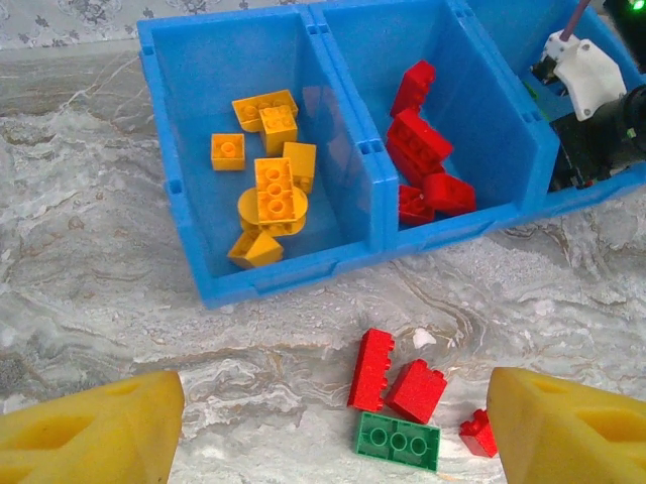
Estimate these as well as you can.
<question>Starting at the green brick near x=385, y=438 in the picture, which direction, left or right, leads horizontally to the yellow brick near x=279, y=123?
[A] right
[B] left</question>
<answer>B</answer>
<question>If the arm slides the yellow brick near x=279, y=123 to the left in the image, does that move it away from or toward the green brick near x=385, y=438?
[A] toward
[B] away from</question>
<answer>B</answer>
